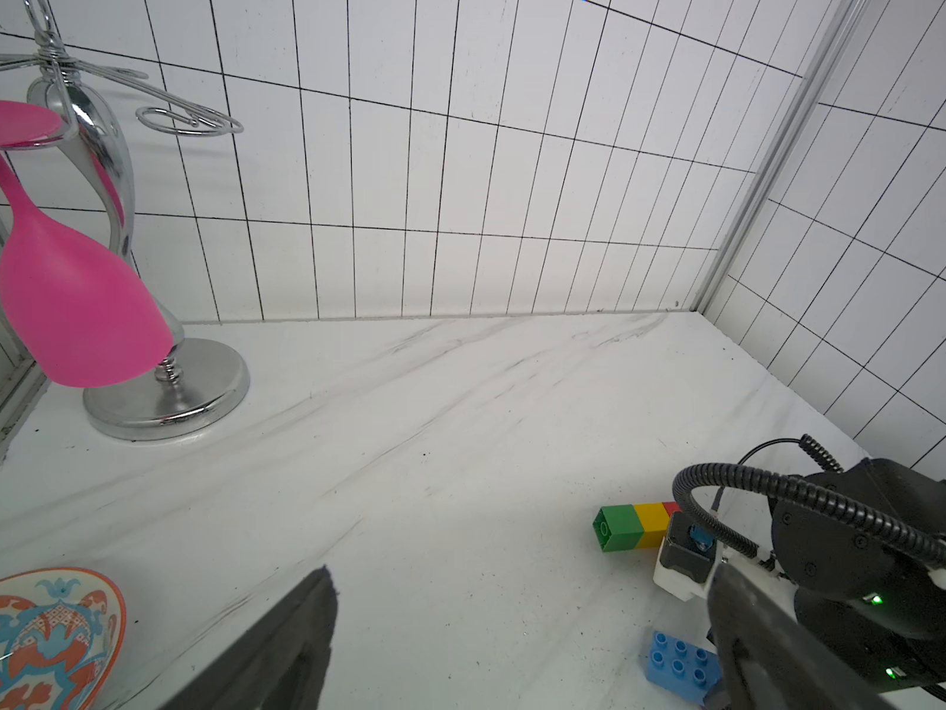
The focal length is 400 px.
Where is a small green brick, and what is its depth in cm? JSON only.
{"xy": [618, 526], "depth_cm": 41.0}
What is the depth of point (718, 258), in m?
0.871
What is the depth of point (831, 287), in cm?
70.8
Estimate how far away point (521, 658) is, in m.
0.331
